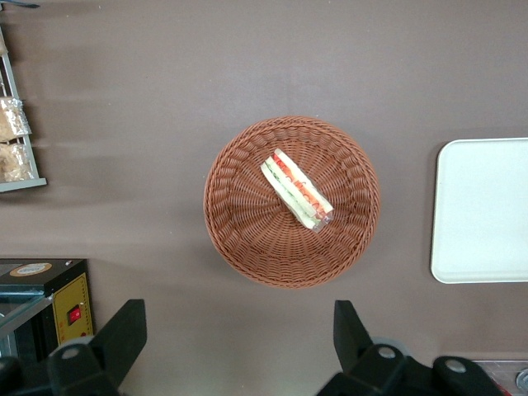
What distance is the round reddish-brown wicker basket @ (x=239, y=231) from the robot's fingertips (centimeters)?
42.7 centimeters.
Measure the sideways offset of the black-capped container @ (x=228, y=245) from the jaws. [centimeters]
Not in the image.
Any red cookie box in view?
No.
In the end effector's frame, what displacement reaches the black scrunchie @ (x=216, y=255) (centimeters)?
Can't see any black scrunchie.
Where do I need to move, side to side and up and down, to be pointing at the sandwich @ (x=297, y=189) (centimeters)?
6.1 centimeters to the right, 1.8 centimeters up.
